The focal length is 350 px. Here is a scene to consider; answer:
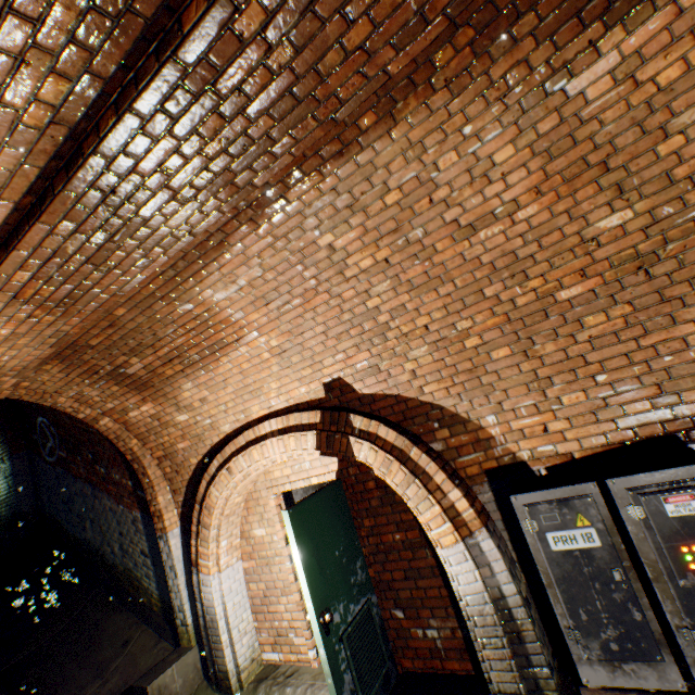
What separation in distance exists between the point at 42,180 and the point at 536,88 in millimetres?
2747

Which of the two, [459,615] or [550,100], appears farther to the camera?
[459,615]

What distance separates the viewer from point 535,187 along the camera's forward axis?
2404 mm

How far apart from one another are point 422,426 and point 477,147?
2.44 m

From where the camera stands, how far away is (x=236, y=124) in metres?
1.74

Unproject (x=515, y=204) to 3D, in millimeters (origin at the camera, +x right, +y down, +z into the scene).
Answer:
(1210, -1030, 2506)

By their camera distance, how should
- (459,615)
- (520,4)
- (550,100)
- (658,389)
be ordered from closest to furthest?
(520,4), (550,100), (658,389), (459,615)

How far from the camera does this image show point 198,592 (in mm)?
4715

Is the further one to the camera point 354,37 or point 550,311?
point 550,311

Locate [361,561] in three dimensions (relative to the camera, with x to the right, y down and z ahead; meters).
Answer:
(0.15, 2.41, 3.91)

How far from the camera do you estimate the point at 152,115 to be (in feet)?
5.14

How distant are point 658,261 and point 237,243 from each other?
10.1 feet

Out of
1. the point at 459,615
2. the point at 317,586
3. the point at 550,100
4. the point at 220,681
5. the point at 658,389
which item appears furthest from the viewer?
the point at 220,681

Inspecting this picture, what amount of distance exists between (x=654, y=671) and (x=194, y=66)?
14.0ft

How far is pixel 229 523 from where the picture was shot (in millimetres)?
4707

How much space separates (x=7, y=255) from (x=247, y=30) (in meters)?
1.94

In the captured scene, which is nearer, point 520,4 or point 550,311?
point 520,4

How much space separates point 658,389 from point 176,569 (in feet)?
20.2

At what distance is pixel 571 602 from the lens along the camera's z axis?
96.9 inches

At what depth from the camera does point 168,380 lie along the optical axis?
4.32 m

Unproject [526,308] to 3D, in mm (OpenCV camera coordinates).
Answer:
(1487, -321, 2893)

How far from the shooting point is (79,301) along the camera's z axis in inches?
110

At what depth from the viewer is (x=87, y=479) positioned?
6.68m
